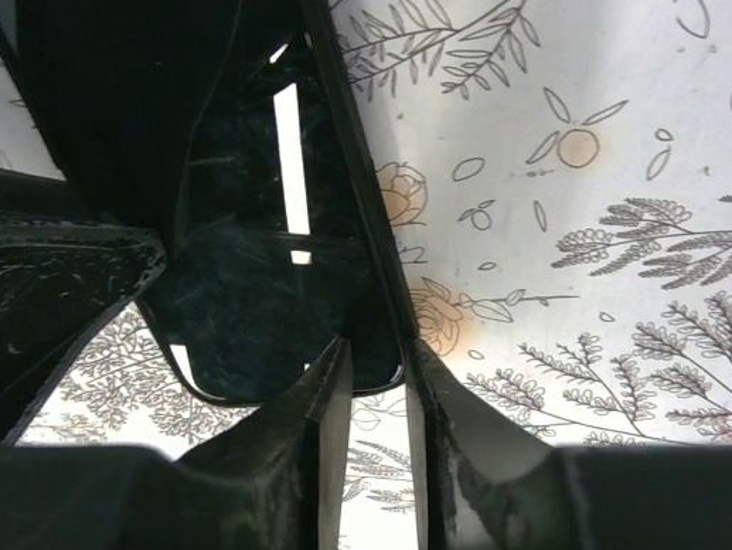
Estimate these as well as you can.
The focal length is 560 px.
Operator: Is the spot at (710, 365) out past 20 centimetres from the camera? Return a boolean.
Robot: False
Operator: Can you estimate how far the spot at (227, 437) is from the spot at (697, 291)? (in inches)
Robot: About 4.8 inches, straight-line.
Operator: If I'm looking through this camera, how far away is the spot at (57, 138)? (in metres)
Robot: 0.137 metres or so.
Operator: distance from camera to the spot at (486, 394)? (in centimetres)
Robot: Roughly 16.9 centimetres.
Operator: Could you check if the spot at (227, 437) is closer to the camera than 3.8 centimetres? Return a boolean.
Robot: False
